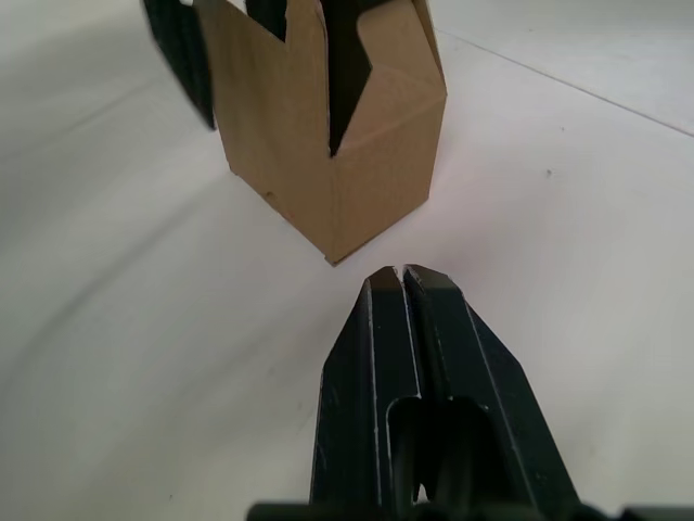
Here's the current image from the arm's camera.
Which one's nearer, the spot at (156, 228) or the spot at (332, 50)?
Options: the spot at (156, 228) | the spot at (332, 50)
the spot at (332, 50)

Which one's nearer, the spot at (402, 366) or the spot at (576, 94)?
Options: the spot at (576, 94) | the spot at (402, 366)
the spot at (402, 366)

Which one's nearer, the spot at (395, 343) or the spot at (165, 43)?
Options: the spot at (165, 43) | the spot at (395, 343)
the spot at (395, 343)

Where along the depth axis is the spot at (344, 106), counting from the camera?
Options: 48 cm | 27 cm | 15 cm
15 cm

